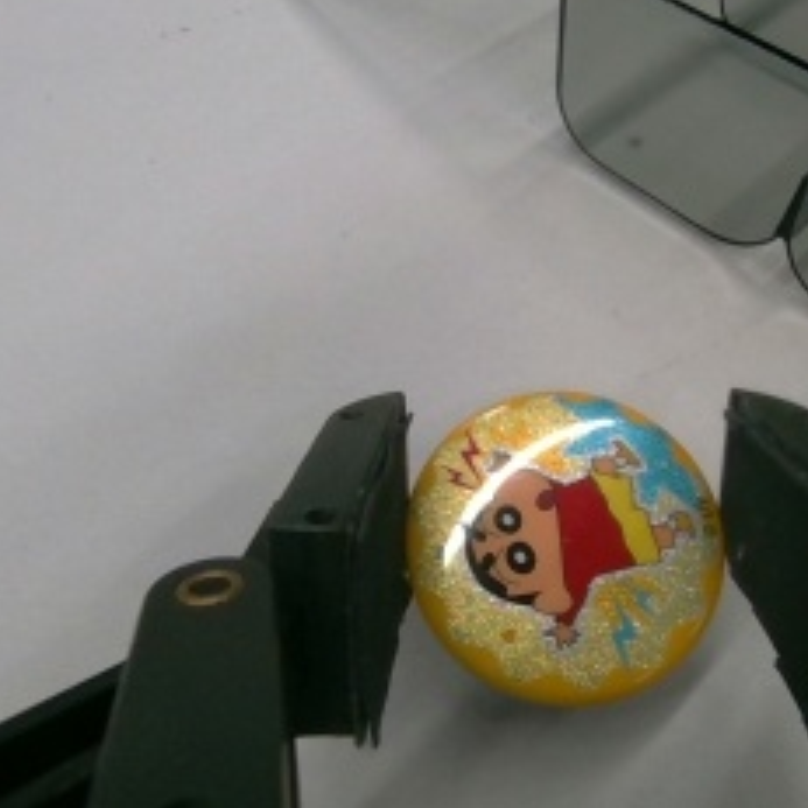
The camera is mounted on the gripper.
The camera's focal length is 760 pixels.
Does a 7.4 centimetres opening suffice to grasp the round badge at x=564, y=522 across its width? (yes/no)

Yes.

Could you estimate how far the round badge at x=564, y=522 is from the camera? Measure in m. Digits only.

0.089

